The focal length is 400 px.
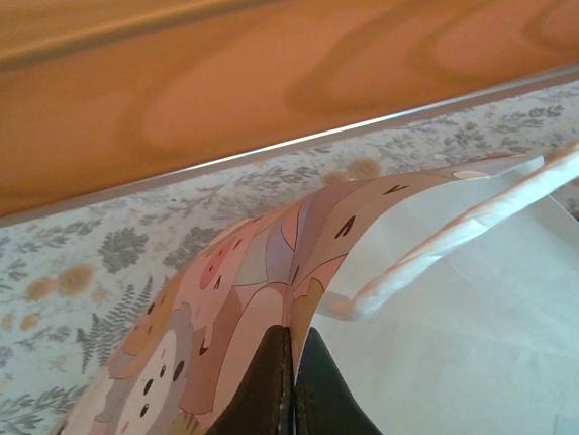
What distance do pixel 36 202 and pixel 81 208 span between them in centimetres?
9.0

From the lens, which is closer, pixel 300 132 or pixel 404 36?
pixel 404 36

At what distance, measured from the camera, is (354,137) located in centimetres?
52.2

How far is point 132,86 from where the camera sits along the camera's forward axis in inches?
17.69

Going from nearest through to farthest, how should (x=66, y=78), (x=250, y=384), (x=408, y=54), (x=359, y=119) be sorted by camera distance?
(x=250, y=384) → (x=66, y=78) → (x=408, y=54) → (x=359, y=119)

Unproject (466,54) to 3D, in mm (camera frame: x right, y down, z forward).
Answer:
(239, -221, 528)

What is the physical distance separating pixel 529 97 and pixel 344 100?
0.251 m

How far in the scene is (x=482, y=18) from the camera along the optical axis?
49.5 cm

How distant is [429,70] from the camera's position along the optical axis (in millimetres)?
533

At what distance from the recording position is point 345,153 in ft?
1.656

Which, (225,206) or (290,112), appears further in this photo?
(290,112)

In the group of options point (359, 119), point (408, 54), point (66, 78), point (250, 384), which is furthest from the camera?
point (359, 119)

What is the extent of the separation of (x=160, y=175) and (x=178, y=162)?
0.100 ft

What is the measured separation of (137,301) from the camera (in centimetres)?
40.5

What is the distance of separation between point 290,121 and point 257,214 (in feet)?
0.513

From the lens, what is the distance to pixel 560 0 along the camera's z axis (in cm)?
50.3

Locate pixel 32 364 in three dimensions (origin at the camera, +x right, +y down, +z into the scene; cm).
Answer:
(-24.7, 14.2, 37.5)

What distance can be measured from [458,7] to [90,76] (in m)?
0.442

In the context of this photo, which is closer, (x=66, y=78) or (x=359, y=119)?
(x=66, y=78)

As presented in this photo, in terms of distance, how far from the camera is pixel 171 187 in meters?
0.503

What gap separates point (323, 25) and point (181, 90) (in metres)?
0.185

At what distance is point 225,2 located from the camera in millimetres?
409

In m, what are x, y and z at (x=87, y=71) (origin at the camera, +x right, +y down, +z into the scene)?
(-0.223, -0.161, 0.424)
